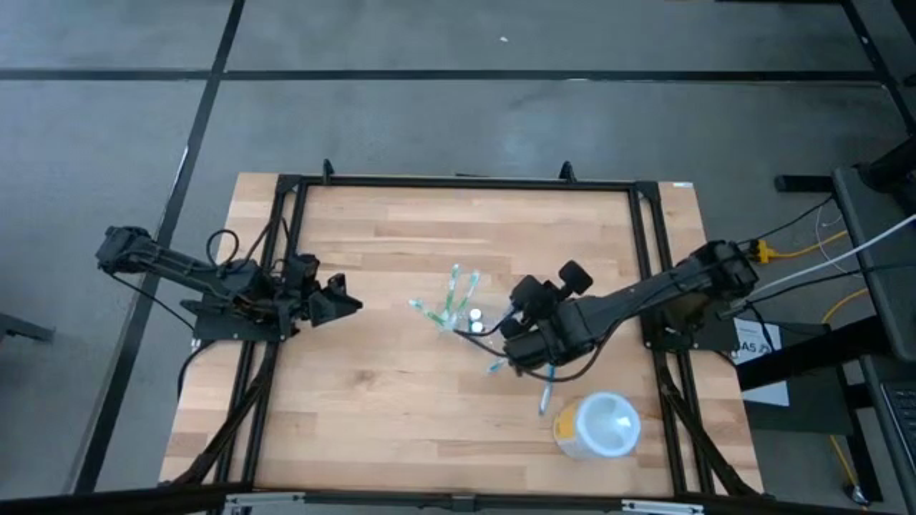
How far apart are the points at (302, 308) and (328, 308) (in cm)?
4.2
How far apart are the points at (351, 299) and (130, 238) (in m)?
0.449
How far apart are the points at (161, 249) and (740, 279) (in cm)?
96.4
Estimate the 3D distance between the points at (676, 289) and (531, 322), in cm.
26.9
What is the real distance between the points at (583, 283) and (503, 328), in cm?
16.4
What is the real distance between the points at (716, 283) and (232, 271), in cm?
74.8
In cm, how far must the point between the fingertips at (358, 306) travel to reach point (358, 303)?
1.0
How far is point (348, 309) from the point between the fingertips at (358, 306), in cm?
1.9
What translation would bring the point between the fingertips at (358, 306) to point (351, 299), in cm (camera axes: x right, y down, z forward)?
-1.5, -1.1, 1.2
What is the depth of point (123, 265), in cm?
83.3
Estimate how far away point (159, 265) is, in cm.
81.6
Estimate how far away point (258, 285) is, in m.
0.773
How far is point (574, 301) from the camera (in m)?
0.666
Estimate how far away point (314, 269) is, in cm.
81.3
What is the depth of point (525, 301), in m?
0.779
